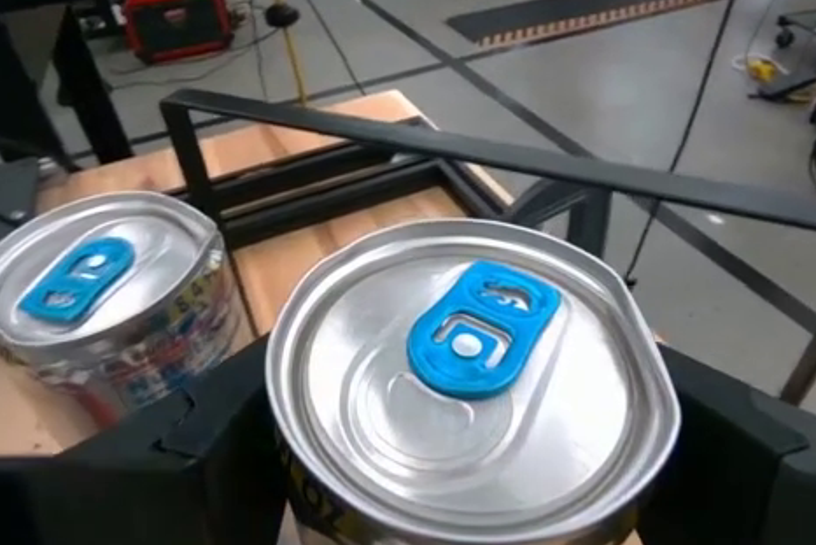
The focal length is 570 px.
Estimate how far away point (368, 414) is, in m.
0.08
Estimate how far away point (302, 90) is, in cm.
256.5
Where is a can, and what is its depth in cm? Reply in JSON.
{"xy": [475, 403], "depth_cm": 8.0}
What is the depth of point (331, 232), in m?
0.42
